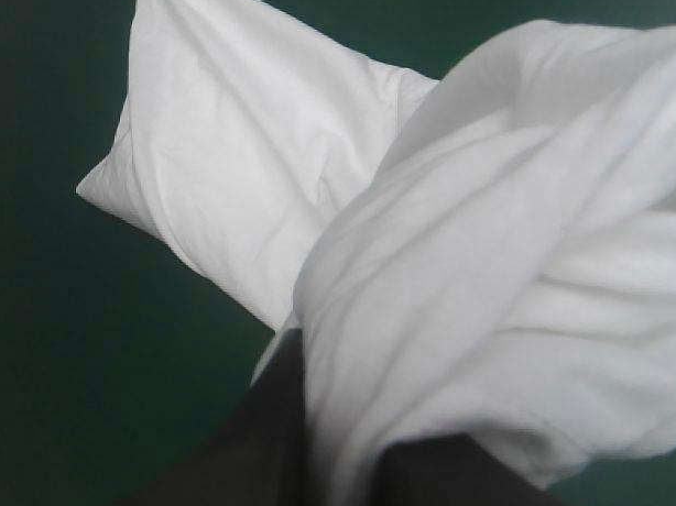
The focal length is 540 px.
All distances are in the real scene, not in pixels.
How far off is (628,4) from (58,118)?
38.2 centimetres

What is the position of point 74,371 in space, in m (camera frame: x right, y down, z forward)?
(-0.188, 0.084, 0.394)

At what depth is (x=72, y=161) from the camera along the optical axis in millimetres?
402

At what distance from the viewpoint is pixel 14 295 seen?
0.429 meters

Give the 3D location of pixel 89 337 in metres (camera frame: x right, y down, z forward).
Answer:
(-0.175, 0.059, 0.388)

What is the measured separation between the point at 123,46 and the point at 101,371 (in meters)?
0.227

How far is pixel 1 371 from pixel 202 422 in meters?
0.204

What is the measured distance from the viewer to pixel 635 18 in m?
0.233

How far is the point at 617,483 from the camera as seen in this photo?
23.2 cm

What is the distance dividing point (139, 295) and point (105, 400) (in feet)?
0.256

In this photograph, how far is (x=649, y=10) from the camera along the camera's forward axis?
9.07 inches

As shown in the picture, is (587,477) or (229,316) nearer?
(587,477)

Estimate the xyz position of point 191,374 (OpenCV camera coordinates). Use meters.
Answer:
(-0.092, 0.076, 0.346)

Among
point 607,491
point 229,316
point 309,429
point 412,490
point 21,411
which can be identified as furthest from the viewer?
point 21,411

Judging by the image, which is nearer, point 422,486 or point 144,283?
point 422,486

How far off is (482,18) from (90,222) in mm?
294

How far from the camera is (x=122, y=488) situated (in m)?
0.367

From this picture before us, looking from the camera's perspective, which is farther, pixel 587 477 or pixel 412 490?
pixel 587 477

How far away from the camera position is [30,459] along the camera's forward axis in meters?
0.412

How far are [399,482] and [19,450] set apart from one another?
447 mm

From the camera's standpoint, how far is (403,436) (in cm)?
7.9

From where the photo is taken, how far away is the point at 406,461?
2.86 inches

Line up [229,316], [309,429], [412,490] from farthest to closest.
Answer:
[229,316] → [309,429] → [412,490]
